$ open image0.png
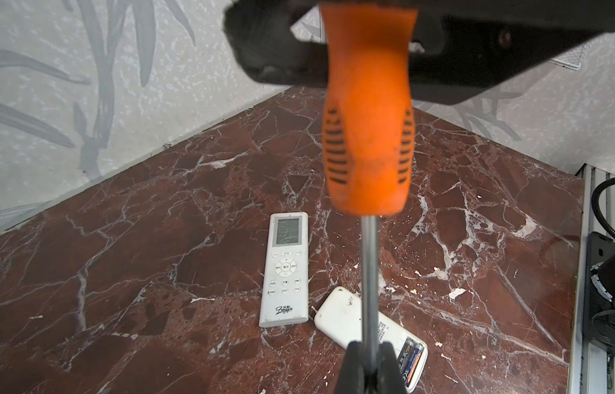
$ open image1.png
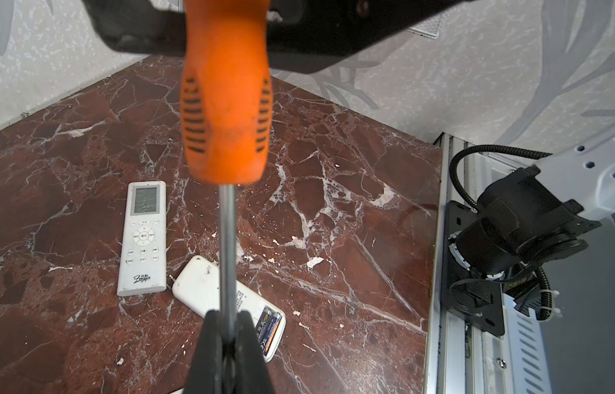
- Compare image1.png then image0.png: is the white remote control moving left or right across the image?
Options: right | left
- right
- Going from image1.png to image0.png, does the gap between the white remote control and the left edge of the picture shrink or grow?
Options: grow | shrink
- grow
